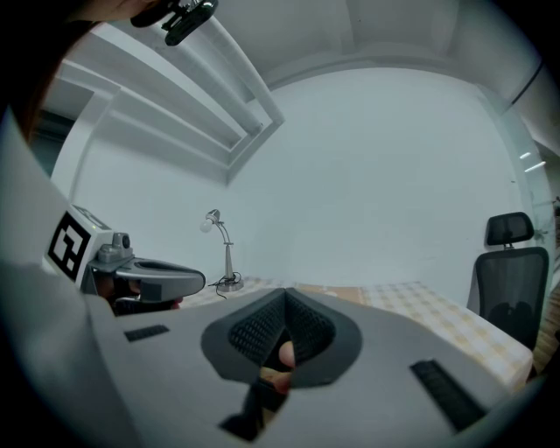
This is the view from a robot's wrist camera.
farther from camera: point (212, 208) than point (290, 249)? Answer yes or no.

Yes.

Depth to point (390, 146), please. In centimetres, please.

Approximately 55.8 cm.

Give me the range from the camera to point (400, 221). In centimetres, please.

Approximately 52.4 cm.

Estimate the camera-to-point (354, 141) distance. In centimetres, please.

Approximately 64.4 cm.

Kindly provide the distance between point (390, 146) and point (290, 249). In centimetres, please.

Approximately 82.9 cm.

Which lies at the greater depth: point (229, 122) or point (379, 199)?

Point (229, 122).

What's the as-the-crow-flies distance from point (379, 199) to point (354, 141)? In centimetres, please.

Approximately 37.0 cm.

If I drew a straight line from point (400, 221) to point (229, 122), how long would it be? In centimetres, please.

Approximately 142.0 cm.

